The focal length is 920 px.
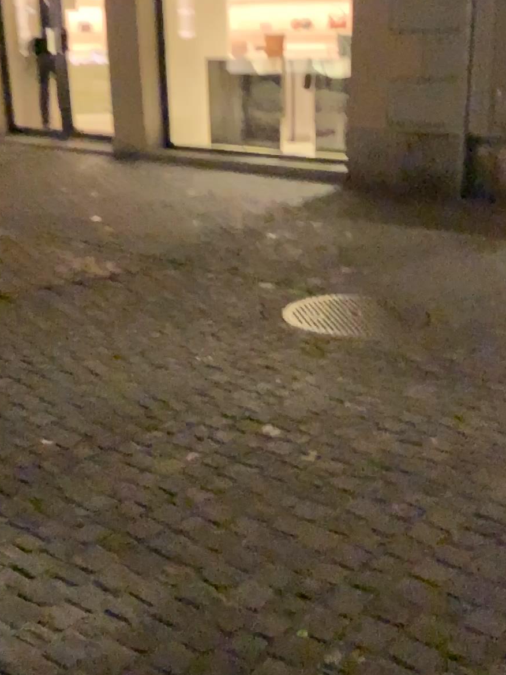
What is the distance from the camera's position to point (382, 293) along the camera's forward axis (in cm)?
491

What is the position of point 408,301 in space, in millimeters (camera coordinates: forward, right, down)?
(4745, 800, -185)

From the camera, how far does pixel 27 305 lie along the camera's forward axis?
463 centimetres

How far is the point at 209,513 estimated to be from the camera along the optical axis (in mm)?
2588

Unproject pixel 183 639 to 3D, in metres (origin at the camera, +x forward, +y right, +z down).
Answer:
(2.06, -0.16, 0.68)

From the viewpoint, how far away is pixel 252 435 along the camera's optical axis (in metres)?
3.10

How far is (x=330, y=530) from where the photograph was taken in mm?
2478

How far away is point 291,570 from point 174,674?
0.47 meters

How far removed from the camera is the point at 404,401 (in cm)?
341

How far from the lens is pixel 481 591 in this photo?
2.20m

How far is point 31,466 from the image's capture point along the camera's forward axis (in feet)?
9.52

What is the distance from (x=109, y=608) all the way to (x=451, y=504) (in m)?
1.02

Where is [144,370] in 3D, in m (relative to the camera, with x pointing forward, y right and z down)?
(3.76, -0.44, 0.14)

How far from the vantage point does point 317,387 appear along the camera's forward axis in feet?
11.6
